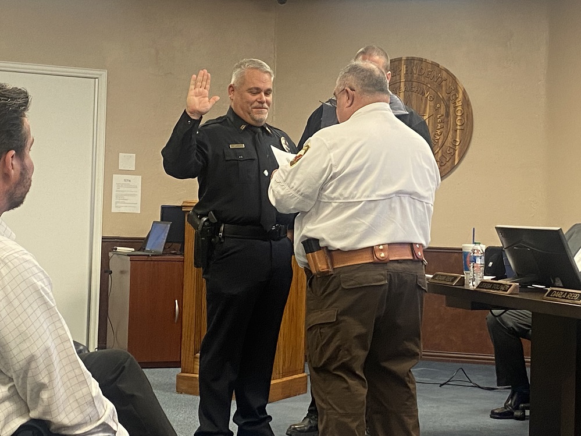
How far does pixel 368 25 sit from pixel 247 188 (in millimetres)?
2846

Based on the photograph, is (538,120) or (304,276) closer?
(304,276)

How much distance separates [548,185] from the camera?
16.7ft

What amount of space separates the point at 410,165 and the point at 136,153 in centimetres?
334

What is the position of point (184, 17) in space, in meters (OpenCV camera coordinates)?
(-0.81, -1.53, 5.43)

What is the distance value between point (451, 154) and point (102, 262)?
2688mm

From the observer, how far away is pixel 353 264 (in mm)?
2297

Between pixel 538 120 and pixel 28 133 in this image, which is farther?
pixel 538 120

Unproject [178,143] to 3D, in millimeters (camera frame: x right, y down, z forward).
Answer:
(-433, -287, 2744)

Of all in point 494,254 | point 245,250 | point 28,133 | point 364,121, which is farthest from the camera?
point 494,254

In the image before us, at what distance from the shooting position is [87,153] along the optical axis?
206 inches

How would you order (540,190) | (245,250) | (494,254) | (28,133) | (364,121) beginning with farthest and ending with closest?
(540,190) > (494,254) > (245,250) > (364,121) > (28,133)

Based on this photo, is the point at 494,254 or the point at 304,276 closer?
the point at 494,254

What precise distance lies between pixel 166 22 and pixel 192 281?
7.46ft

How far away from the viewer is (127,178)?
208 inches

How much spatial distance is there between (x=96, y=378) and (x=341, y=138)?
3.57 feet

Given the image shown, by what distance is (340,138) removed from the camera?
2309mm

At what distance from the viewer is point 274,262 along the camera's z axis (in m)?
2.89

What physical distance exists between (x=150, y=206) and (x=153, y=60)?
1101 mm

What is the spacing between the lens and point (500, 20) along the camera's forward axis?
17.0ft

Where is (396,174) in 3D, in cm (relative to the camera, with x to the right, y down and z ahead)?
(35, -14, 231)

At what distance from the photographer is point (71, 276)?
5.23m

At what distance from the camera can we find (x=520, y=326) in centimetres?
372
